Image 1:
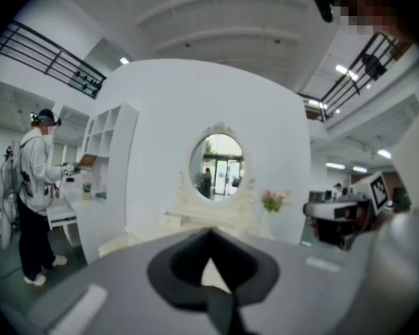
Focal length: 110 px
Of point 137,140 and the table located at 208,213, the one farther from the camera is point 137,140.
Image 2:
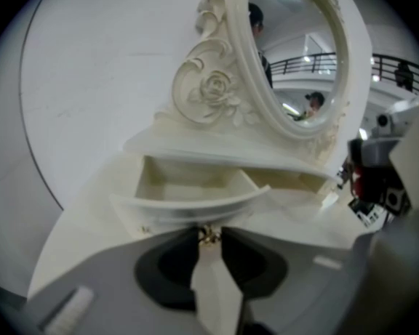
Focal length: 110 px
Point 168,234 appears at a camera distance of 7.5 cm.
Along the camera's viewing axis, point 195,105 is 20.8 cm out.
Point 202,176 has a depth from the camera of 17.7 cm.
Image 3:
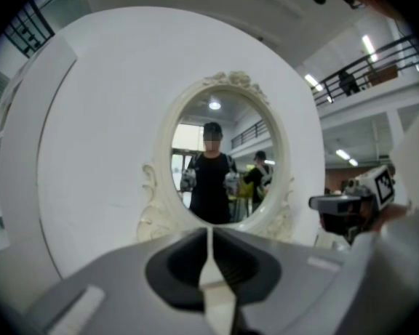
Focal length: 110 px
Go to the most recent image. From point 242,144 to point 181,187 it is 30.3 cm.
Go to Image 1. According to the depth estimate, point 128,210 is 107.4 cm from the camera.
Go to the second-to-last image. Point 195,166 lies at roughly 15.8 cm from the camera.
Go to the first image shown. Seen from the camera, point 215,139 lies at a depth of 95.2 cm.
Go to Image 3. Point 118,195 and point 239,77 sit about 65.3 cm from each other.
